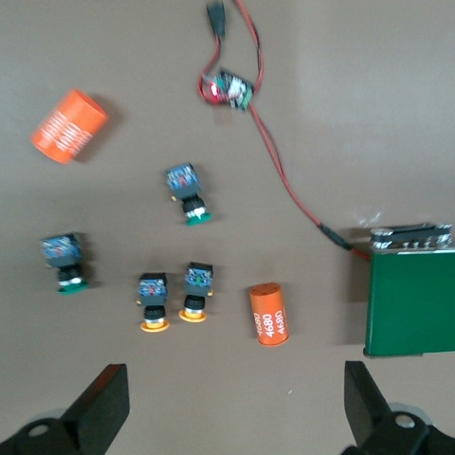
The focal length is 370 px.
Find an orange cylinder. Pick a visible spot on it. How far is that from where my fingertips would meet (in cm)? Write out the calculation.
Where the fingertips would meet: at (238, 370), depth ≈ 16.4 cm
Orange cylinder: at (270, 322), depth ≈ 50.9 cm
Forward = object depth − fingertip depth = 50.9 − 16.4 = 34.5 cm
Right of the fingertips ≈ 2.3 cm
Down from the fingertips ≈ 6.4 cm
Distance = √(forward² + right² + down²) = √(34.5² + 2.3² + 6.4²) = 35.2 cm
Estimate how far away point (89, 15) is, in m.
0.439
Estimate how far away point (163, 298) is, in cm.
50.3
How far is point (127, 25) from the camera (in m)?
0.445
